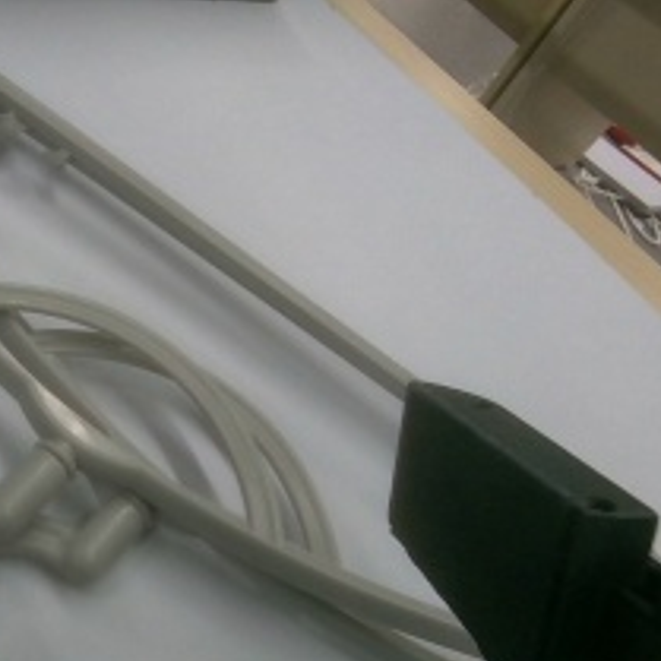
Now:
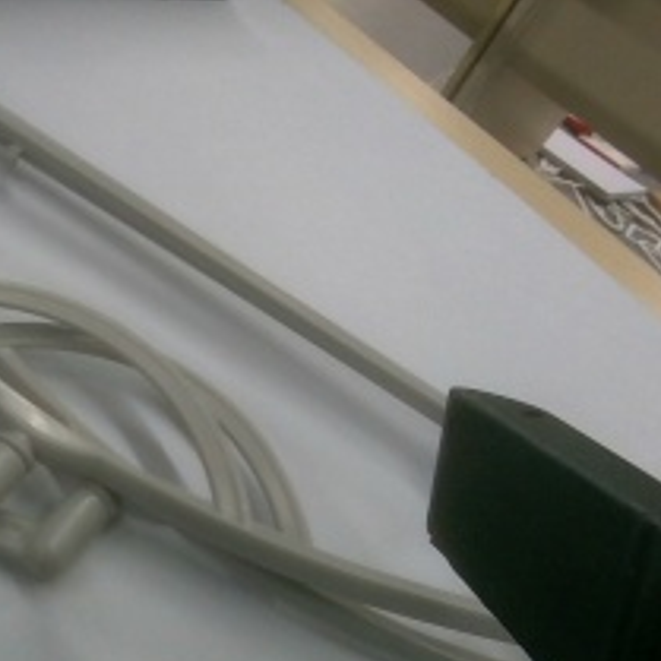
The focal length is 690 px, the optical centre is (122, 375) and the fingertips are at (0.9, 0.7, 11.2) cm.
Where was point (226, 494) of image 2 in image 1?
[260, 513]
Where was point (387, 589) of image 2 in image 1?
[398, 609]
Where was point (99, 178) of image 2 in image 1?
[143, 185]
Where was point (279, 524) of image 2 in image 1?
[309, 544]
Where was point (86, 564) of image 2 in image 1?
[121, 572]
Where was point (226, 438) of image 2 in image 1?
[262, 456]
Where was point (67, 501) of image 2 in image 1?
[105, 510]
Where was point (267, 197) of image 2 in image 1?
[304, 208]
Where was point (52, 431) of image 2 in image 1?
[92, 441]
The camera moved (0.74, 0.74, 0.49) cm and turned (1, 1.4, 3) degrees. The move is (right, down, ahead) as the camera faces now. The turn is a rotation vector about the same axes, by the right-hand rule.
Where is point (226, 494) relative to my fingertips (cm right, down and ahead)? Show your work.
Match in image 1: (260, 513)
Lens distortion: small
Without the rotation = (260, 513) rotated by (-1, -1.4, -3) degrees = (250, 518)
Parallax in x = 250 - 226 = 24 px
Pixels from centre = 250 - 122 = 128 px
Depth = (focal length · move right - pixels from centre · move ahead) / parallax = (690 · 0.74 - 128 · 0.49) / 24 = (510.6 - 62.72) / 24 = 447.88 / 24 = 18.7 cm
Right of the camera = (x - centre x) · depth / focal length = (226 - 122) · 18.7 / 690 = 2.8 cm
Down from the camera = (y - centre y) · depth / focal length = (494 - 375) · 18.7 / 690 = 3.2 cm
From the fingertips = (right, down, depth) - fingertips = (2.8, 3.2, 18.7) - (0.9, 0.7, 11.2) = (1.9, 2.5, 7.5) cm
If I closed now, would that point be between the fingertips? no
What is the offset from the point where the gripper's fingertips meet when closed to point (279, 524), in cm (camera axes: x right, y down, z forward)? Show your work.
Match in image 1: (309, 544)
Lens distortion: small
Without the rotation = (309, 544) rotated by (-1, -1.4, -3) degrees = (301, 546)
Parallax in x = 301 - 279 = 22 px
Pixels from centre = 301 - 122 = 179 px
Depth = (focal length · move right - pixels from centre · move ahead) / parallax = (690 · 0.74 - 179 · 0.49) / 22 = (510.6 - 87.71) / 22 = 422.89 / 22 = 19.2 cm
Right of the camera = (x - centre x) · depth / focal length = (279 - 122) · 19.2 / 690 = 4.4 cm
Down from the camera = (y - centre y) · depth / focal length = (524 - 375) · 19.2 / 690 = 4.1 cm
From the fingertips = (right, down, depth) - fingertips = (4.4, 4.1, 19.2) - (0.9, 0.7, 11.2) = (3.5, 3.4, 8.0) cm
If I closed now, would that point be between the fingertips? no
